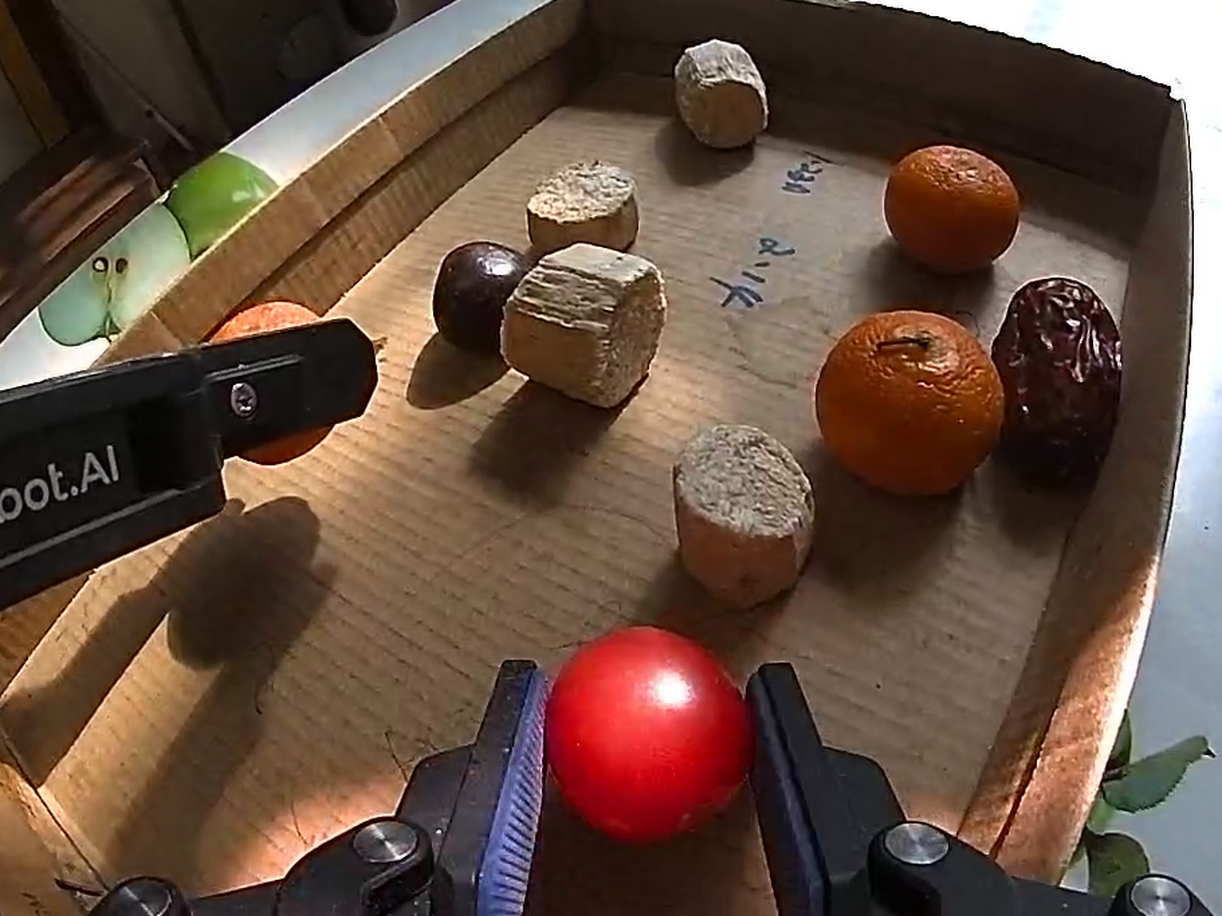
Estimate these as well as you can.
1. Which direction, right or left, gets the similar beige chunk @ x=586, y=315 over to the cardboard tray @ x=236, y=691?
Left.
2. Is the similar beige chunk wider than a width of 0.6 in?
Yes.
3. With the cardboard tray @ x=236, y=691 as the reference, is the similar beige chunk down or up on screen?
Up.
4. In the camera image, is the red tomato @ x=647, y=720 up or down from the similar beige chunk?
Down.
